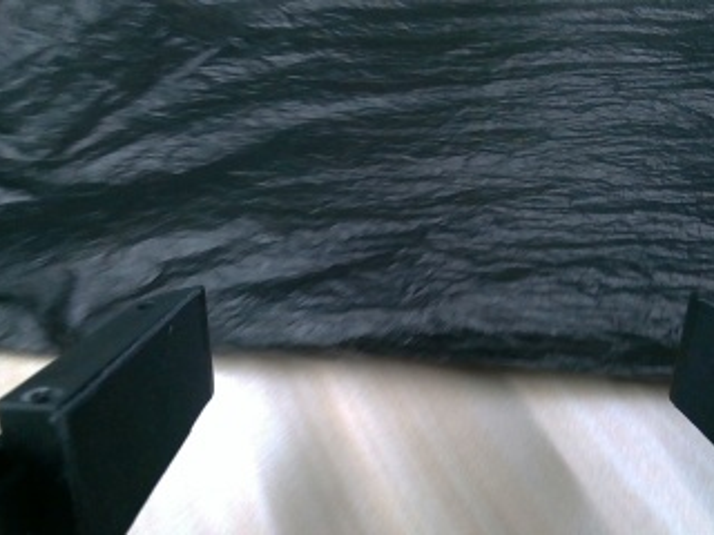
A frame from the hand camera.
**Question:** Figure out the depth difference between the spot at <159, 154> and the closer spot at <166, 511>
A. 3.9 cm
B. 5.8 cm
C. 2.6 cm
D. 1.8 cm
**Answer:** B.

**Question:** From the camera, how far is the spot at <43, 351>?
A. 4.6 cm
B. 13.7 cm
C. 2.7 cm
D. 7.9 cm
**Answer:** B.

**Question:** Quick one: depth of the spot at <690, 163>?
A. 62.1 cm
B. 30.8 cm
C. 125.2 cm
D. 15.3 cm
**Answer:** D.

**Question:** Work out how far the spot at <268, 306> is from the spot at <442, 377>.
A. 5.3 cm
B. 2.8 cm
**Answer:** A.

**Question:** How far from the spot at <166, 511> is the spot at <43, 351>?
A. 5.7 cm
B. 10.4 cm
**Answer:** A.

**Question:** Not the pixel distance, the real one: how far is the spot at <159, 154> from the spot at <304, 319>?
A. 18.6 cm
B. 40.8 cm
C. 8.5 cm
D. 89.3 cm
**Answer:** C.

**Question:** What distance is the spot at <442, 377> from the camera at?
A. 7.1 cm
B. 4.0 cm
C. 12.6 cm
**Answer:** C.

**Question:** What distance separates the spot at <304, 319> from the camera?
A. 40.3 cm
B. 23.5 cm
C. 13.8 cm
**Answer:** C.

